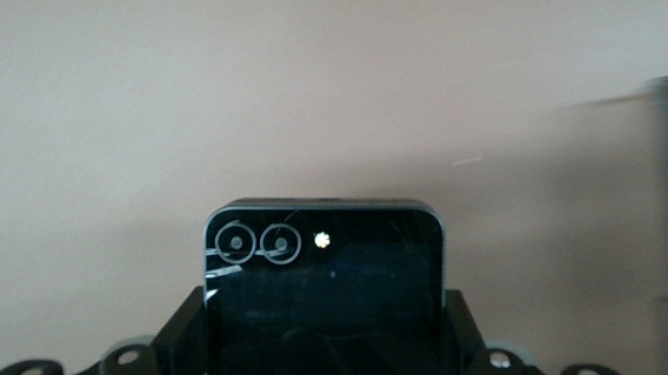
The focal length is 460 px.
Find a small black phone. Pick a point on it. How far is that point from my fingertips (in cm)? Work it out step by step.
Where the fingertips would meet: at (331, 307), depth ≈ 16.4 cm
Small black phone: at (326, 287), depth ≈ 13.6 cm
Ahead = object depth - fingertip depth = 13.6 - 16.4 = -2.8 cm
Right of the fingertips ≈ 0.0 cm
Down from the fingertips ≈ -1.6 cm
Distance = √(ahead² + right² + down²) = √((-2.8)² + 0.0² + (-1.6)²) = 3.2 cm
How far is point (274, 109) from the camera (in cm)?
25.3
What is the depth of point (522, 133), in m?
0.264
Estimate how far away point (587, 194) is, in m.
0.267
